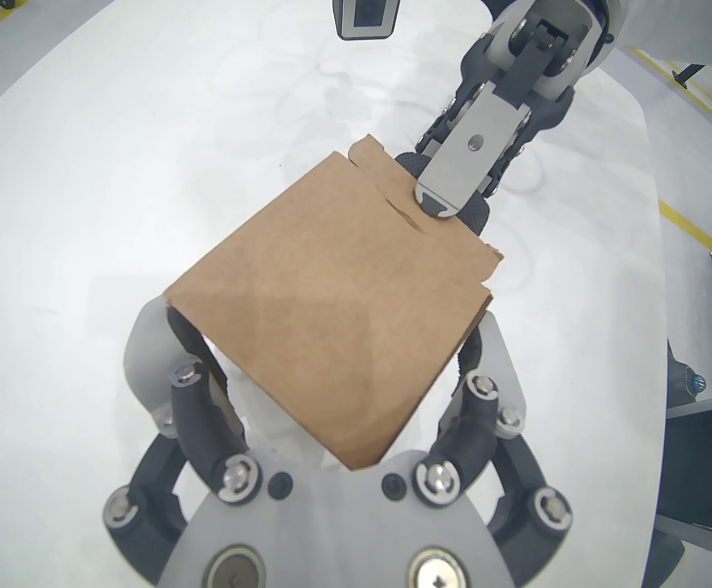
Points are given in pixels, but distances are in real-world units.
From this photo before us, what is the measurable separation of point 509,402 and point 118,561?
18.7 cm

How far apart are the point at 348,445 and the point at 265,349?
0.132ft

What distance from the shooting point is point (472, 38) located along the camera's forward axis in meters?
0.28

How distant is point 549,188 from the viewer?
0.24 metres

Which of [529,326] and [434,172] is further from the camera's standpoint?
[529,326]

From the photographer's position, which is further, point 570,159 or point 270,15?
point 570,159

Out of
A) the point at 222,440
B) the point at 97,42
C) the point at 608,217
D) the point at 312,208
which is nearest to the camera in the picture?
the point at 222,440

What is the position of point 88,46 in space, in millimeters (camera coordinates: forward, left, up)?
(180, 198, 198)

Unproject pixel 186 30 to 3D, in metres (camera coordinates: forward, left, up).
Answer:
(0.201, 0.127, 0.221)

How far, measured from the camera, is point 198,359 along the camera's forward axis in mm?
82

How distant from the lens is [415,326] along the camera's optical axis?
3.79 inches

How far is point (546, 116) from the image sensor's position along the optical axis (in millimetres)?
101

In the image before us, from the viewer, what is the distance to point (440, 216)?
11.1cm

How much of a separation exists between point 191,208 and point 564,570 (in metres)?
0.34

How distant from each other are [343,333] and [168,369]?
0.178 feet

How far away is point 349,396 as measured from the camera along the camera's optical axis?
8.3 cm

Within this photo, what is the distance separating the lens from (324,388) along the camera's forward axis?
8.1 centimetres

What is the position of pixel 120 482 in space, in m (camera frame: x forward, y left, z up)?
(0.122, 0.108, -0.090)

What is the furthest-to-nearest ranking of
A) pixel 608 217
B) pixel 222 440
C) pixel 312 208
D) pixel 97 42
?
pixel 608 217 → pixel 97 42 → pixel 312 208 → pixel 222 440

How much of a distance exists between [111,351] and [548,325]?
291 millimetres

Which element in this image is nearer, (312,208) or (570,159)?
(312,208)

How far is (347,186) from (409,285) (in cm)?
4.4

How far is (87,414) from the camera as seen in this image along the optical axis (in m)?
0.13
